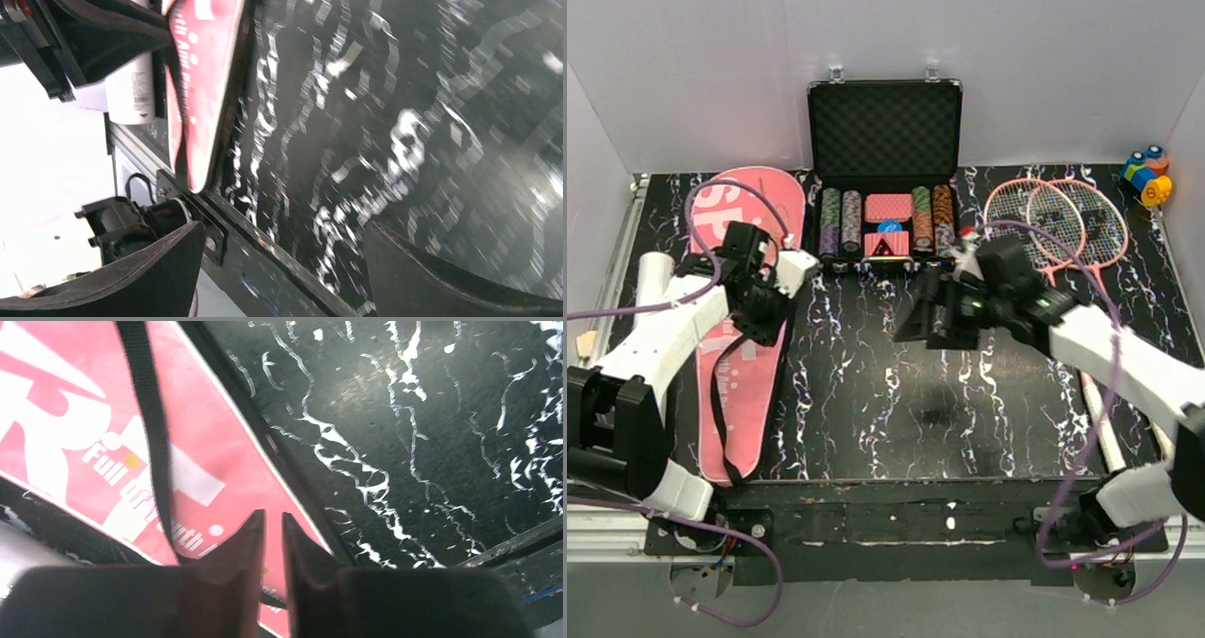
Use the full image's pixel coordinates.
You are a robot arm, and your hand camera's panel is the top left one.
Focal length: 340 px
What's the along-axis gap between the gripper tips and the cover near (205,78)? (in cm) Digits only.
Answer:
27.5
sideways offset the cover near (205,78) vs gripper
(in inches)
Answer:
left: 3.8
